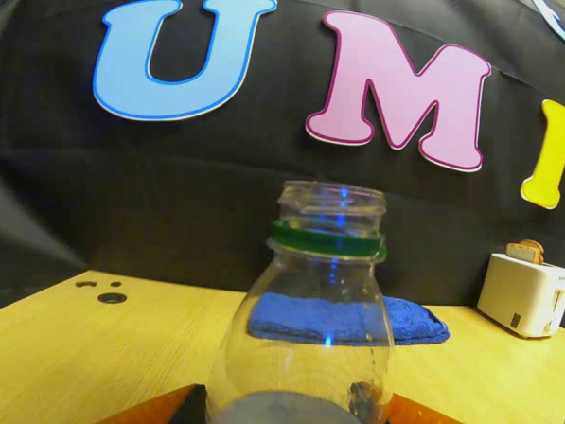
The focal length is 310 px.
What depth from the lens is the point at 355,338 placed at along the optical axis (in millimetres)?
79

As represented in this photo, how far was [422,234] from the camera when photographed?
54.1 cm

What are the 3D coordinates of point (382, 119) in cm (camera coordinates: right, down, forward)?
(17.1, -18.6, 48.4)

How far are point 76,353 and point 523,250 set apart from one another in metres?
0.823

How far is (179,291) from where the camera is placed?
0.512 meters

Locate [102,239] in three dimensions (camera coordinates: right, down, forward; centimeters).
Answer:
(-34.5, 5.0, 50.6)

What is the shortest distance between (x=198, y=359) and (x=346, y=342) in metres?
0.300

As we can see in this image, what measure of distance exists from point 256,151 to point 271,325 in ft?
1.424

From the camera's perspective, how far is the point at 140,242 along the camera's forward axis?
1.686ft

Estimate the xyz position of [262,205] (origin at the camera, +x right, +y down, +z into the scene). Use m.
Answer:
(-0.033, -0.012, 0.509)

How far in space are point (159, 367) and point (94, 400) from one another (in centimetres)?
9.5

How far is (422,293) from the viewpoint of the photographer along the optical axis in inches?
22.56

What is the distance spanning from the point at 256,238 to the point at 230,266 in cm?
7.8

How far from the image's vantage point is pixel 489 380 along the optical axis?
27.4 cm

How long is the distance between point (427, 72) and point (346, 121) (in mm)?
210

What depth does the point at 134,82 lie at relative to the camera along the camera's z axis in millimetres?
439

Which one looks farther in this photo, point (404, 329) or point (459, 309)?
point (459, 309)

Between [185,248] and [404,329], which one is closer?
[404,329]

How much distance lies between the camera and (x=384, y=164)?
504mm

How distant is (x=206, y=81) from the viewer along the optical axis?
1.481 ft

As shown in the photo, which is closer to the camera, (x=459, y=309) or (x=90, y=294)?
(x=90, y=294)
